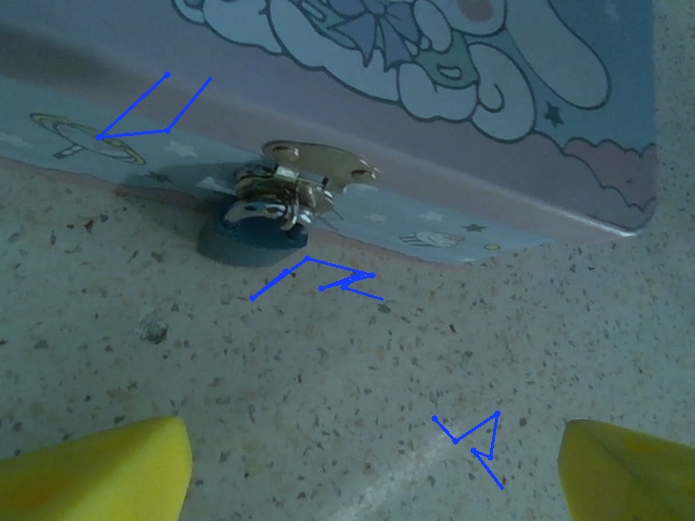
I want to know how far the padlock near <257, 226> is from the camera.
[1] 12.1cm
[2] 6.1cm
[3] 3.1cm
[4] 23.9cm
[1] 12.1cm
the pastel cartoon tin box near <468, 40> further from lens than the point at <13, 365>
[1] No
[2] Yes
[1] No
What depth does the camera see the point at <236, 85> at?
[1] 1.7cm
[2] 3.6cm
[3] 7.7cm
[3] 7.7cm
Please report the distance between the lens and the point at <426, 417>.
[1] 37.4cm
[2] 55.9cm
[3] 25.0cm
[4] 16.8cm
[4] 16.8cm
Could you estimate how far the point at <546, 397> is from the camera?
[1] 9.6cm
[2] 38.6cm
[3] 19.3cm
[3] 19.3cm
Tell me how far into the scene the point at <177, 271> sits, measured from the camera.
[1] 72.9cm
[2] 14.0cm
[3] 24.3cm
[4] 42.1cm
[2] 14.0cm
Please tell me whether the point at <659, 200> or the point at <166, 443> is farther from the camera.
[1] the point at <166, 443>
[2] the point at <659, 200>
[2] the point at <659, 200>
